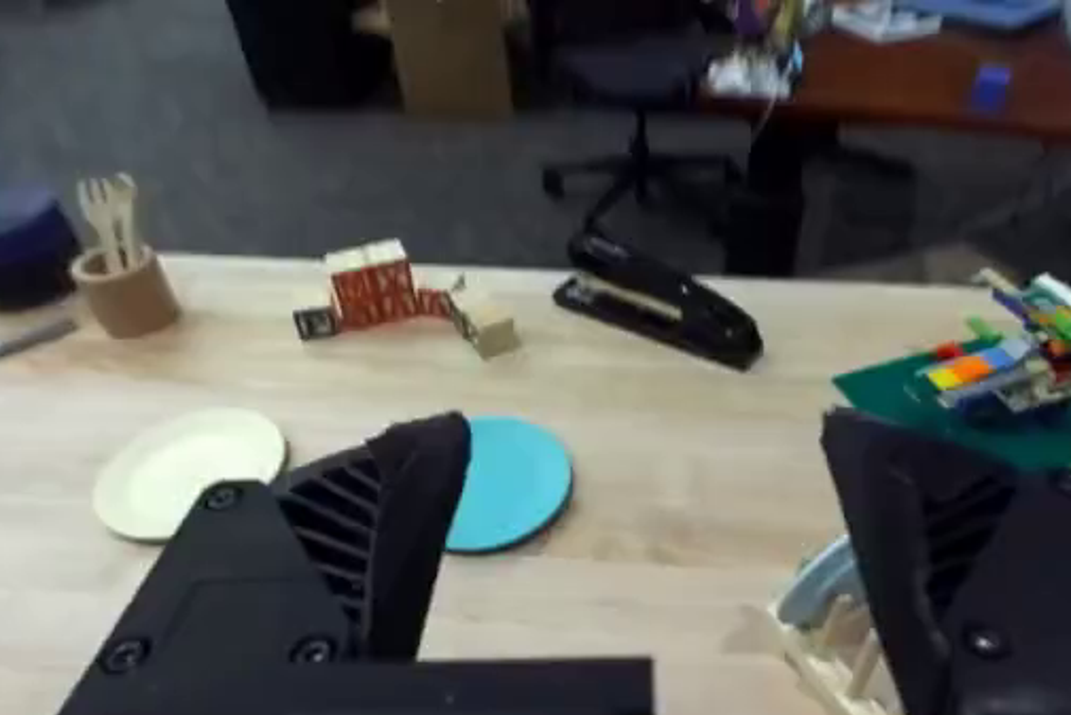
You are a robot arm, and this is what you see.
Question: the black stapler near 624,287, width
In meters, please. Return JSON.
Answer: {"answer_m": 0.06}

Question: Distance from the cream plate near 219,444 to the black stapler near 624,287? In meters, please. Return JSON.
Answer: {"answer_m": 0.32}

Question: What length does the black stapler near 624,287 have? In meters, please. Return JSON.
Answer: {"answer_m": 0.16}

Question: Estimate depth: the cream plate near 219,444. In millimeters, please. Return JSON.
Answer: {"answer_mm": 537}

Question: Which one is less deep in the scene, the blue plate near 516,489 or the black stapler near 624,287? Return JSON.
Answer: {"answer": "blue plate"}

